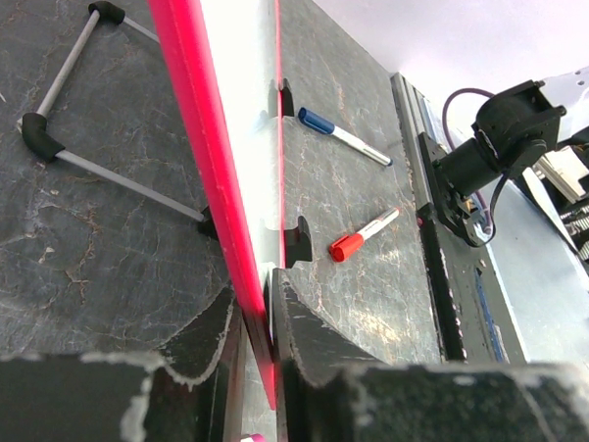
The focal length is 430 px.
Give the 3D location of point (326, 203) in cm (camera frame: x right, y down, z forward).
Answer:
(2.6, -1.5, 36.0)

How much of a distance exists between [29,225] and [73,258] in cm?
2.3

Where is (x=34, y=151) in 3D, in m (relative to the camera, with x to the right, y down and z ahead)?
(-0.124, -0.033, 0.194)

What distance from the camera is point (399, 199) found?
1.544 ft

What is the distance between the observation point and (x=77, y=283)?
6.93 inches

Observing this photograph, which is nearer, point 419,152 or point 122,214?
point 122,214

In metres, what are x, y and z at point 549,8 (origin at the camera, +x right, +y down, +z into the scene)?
(0.421, -0.353, 0.732)

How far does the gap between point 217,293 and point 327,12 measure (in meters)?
0.653

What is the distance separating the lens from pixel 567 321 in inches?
25.36

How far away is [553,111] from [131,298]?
49.4 centimetres

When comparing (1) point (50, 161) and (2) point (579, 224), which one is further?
(2) point (579, 224)

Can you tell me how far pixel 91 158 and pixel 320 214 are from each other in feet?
0.597

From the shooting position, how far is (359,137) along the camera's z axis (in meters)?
0.494

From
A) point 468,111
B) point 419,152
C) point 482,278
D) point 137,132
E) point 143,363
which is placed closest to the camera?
point 143,363

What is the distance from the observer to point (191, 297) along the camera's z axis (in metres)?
0.214

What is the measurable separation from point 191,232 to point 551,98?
1.509 feet

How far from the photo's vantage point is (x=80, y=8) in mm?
279

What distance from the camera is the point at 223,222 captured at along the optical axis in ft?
0.270

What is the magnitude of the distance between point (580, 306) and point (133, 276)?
79.7cm

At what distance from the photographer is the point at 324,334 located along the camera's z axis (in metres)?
0.091

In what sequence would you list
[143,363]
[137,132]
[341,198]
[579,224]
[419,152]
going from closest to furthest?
[143,363] → [137,132] → [341,198] → [419,152] → [579,224]

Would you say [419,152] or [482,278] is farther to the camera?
[419,152]

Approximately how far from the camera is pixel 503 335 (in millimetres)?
448
